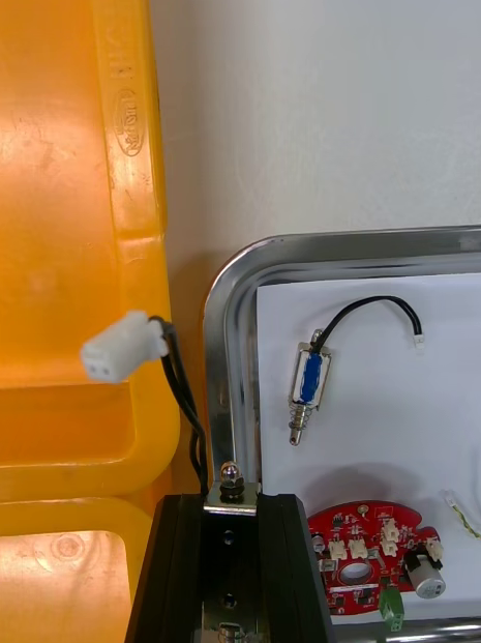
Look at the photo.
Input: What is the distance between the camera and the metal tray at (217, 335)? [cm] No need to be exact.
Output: approximately 18cm
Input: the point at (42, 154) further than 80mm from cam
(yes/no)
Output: yes
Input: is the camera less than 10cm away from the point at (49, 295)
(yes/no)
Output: no
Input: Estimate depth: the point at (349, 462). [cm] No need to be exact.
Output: approximately 22cm
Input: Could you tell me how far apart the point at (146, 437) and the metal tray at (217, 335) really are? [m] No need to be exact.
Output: approximately 0.05m
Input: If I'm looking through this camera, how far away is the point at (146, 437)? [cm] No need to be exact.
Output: approximately 14cm
